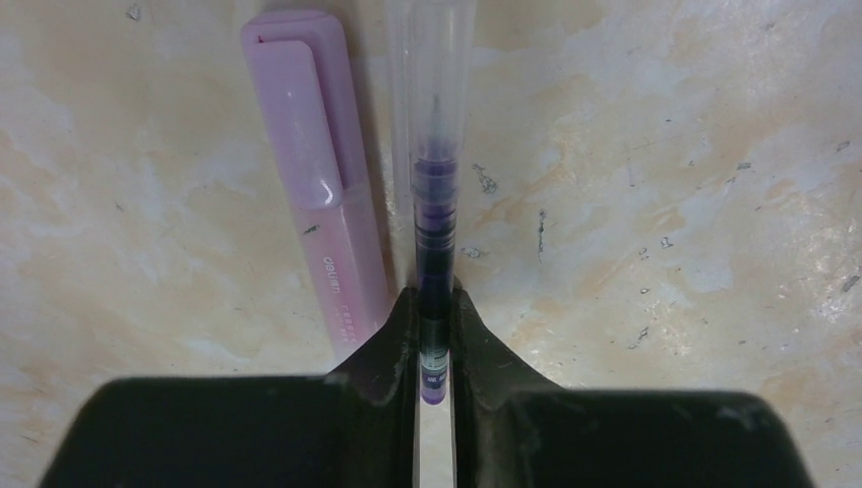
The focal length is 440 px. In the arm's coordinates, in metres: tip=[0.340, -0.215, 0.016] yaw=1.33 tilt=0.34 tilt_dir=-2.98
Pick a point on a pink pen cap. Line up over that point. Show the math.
Pink pen cap: pixel (295, 46)
Going straight down, the gripper lands at: (438, 301)
Gap right in the image ~ -0.029 m
Gap up in the image ~ 0.081 m
Image right, in the arm's axes = (cos(yaw), sin(yaw)) = (cos(1.33), sin(1.33)) = (0.238, 0.971)
Image up, in the arm's axes = (-sin(yaw), cos(yaw)) = (-0.971, 0.238)
Move = gap right * image right + gap up * image up = -0.029 * (0.238, 0.971) + 0.081 * (-0.971, 0.238) = (-0.086, -0.009) m
New position = tip + move = (0.340, -0.215) + (-0.086, -0.009) = (0.254, -0.224) m
Length of the move = sqrt((-0.086)**2 + (-0.009)**2) = 0.086 m
Lined up before moving (within 0.02 m)? 0.086 >= 0.02, so no
